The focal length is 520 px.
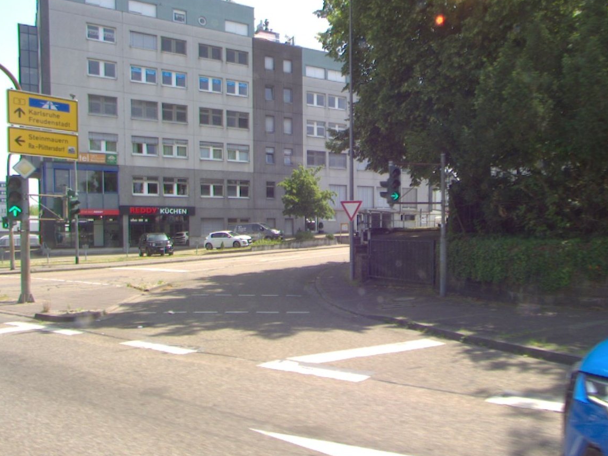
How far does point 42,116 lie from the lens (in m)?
15.1

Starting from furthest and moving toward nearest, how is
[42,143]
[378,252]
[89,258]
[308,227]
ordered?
[308,227], [89,258], [378,252], [42,143]

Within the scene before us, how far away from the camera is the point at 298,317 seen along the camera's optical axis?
11.0m

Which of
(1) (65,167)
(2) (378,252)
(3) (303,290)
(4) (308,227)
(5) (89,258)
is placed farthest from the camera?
(4) (308,227)

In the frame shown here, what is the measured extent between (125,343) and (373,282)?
31.9 feet

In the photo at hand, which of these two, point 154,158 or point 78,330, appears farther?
point 154,158

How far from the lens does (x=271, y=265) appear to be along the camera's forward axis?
2865 centimetres

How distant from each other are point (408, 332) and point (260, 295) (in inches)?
305

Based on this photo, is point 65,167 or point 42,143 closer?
point 42,143

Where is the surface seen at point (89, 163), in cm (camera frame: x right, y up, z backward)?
(-1802, 522, -4569)

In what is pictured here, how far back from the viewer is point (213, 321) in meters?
10.7

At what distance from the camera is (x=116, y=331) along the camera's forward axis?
9.71 meters

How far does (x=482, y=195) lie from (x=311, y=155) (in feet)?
143

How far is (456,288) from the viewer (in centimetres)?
1327

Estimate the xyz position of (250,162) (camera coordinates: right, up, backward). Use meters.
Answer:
(-5.20, 6.23, -52.17)

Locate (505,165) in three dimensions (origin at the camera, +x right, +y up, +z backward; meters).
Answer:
(4.49, 1.33, -11.27)

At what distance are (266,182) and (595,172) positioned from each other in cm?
4443

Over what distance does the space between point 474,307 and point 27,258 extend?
37277 mm

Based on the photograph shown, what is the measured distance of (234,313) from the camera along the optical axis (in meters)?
12.0

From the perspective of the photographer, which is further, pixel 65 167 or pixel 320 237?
pixel 320 237

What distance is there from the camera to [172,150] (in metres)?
49.1

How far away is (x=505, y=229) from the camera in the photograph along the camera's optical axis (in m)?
13.9

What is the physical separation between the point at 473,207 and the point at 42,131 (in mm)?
12222
